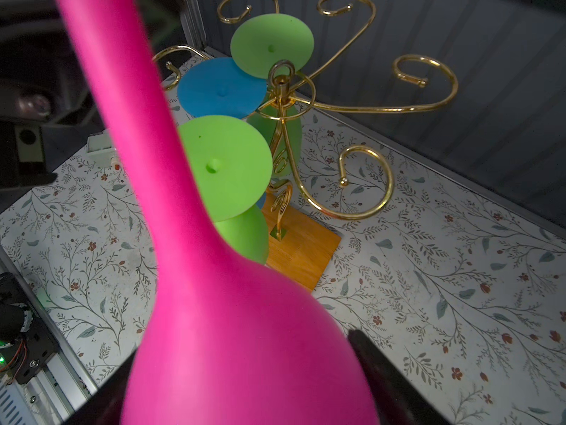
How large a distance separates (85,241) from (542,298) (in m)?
0.868

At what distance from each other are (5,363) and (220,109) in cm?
57.0

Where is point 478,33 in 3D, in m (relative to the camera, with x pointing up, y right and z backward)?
(0.255, 0.295, -0.389)

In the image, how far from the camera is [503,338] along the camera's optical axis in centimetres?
43.0

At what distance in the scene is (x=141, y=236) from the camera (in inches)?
18.89

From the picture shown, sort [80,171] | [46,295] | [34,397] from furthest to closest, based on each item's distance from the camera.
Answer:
[80,171], [46,295], [34,397]

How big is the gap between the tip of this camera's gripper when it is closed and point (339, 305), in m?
0.378

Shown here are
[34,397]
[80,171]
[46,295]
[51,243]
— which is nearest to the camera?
[34,397]

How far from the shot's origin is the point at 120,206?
50.5 cm

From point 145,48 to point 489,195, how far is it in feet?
2.198

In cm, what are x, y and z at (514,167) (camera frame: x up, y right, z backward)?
(8.2, 44.2, -50.3)

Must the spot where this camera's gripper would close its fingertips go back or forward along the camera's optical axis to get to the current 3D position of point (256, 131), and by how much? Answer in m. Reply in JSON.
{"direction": "forward", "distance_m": 0.061}

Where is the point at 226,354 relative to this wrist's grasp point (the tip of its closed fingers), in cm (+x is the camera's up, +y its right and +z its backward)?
(2.0, -0.2, 4.4)

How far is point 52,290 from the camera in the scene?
42.9 cm

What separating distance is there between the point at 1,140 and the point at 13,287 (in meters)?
0.582

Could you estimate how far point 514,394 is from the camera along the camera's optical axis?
400 mm

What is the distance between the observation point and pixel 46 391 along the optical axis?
368 mm

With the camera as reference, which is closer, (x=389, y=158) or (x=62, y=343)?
(x=62, y=343)

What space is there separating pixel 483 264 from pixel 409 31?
41.4 cm

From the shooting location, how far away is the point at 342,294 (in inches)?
17.63

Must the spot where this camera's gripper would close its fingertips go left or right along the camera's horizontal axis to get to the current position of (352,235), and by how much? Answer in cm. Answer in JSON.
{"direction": "right", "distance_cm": 14.6}

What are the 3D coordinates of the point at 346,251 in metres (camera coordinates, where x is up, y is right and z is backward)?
(-0.071, 0.120, -0.480)

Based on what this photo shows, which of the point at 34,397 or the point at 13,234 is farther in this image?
the point at 13,234

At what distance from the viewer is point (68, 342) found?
15.63 inches

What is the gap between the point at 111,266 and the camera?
17.82 inches

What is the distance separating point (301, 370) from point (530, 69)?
1.777 ft

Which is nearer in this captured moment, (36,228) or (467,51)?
(467,51)
